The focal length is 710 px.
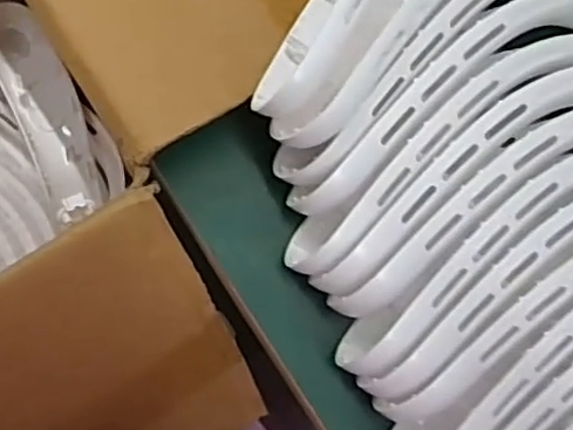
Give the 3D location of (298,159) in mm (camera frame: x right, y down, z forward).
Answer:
(3, -28, 376)

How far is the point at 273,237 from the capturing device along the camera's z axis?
0.40 m

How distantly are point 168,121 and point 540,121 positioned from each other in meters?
0.18

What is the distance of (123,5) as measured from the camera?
0.36 m

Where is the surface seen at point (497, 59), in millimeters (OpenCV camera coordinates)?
(96, -74, 368)

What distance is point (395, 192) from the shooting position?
0.36 meters

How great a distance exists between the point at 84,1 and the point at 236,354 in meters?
0.22

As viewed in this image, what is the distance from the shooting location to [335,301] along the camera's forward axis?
0.37 metres

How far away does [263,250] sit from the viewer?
39.7 centimetres

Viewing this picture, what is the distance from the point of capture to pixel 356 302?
1.180 ft

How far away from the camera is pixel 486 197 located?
362 millimetres

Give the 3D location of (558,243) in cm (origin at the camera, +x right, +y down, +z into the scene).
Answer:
(12.1, 1.4, 36.1)

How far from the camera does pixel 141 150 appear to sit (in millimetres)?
353

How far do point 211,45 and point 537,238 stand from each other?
0.597 feet

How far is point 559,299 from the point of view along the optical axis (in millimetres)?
359

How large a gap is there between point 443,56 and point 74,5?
186 millimetres

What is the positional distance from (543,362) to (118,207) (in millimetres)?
210
